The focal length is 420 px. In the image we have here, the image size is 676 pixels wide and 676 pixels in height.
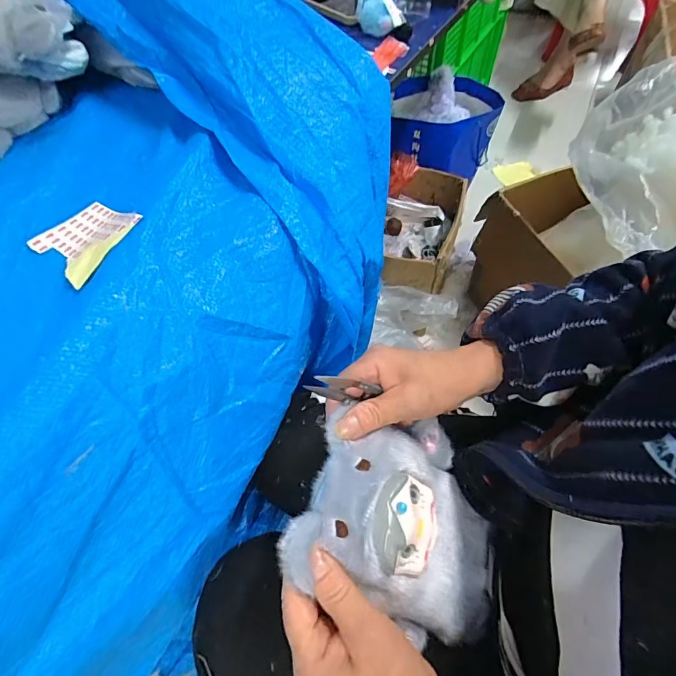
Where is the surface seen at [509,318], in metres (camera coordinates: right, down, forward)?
(0.128, -0.015, 0.311)

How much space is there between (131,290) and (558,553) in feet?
1.12

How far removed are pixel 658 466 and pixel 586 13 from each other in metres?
1.58

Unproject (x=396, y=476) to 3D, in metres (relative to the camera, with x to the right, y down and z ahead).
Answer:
(0.039, 0.092, 0.277)

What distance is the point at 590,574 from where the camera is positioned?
22.4 centimetres

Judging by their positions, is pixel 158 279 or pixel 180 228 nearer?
pixel 158 279

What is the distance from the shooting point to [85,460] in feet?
0.94

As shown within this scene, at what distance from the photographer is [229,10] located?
0.43 metres

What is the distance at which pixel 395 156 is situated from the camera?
0.89 metres

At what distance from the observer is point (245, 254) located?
14.64 inches

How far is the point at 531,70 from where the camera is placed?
160.8cm

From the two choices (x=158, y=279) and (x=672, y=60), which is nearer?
(x=158, y=279)

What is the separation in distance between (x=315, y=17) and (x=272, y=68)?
117mm

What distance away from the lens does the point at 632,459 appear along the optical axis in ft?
0.71

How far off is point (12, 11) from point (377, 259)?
1.381 ft

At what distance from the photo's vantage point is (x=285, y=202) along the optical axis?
1.287 ft

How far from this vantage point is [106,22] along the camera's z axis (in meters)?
0.44

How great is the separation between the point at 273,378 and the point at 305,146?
23.2 centimetres

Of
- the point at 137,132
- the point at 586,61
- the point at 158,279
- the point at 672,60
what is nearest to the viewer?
the point at 158,279

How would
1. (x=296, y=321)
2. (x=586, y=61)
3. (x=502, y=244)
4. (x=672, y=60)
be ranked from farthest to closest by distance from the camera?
(x=586, y=61) > (x=502, y=244) > (x=672, y=60) > (x=296, y=321)

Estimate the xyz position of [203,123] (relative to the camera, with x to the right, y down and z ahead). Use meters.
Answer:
(-0.137, -0.219, 0.423)

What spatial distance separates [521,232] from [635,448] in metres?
0.72

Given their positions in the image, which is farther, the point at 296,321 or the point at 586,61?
the point at 586,61
